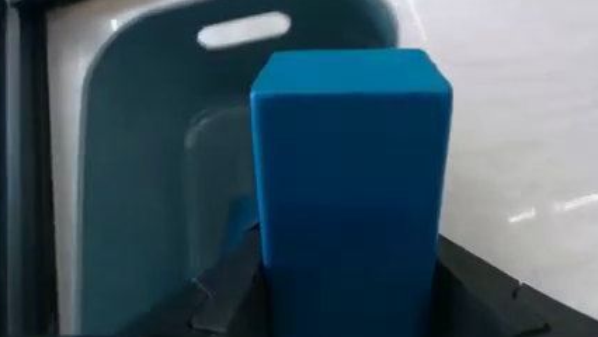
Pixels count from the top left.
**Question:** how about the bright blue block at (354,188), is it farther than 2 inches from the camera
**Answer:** yes

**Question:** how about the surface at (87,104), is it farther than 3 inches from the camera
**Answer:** yes

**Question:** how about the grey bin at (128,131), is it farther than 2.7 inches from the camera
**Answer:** yes

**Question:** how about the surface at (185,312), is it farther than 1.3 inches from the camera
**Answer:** yes

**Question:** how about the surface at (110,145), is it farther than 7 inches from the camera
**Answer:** no

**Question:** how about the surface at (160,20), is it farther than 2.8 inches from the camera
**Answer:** yes

